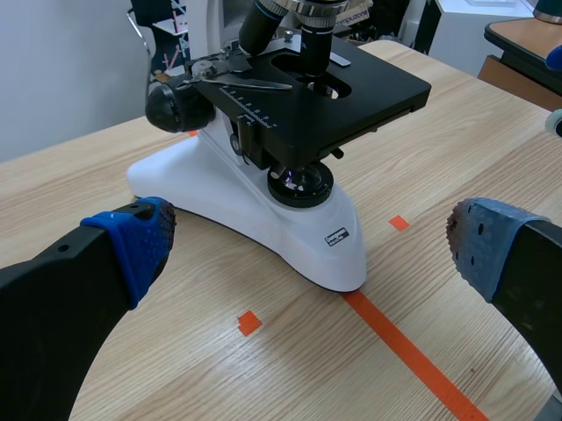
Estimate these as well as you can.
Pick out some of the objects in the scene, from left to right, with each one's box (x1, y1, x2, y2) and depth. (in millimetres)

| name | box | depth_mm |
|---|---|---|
| white and black microscope | [127, 0, 431, 292] | 260 |
| orange tape strip | [238, 310, 263, 337] | 326 |
| orange tape strip | [342, 291, 488, 421] | 296 |
| orange tape square | [389, 215, 410, 232] | 418 |
| white cabinet | [414, 0, 534, 75] | 1621 |

